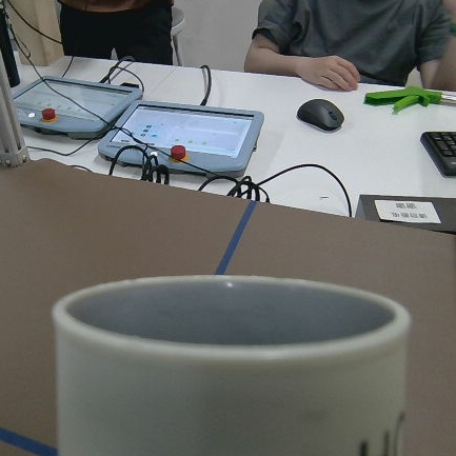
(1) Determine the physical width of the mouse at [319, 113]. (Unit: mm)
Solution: Roughly 61 mm.
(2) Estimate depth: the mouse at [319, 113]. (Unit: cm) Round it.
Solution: Roughly 104 cm.
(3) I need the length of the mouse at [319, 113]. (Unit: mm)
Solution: Roughly 94 mm.
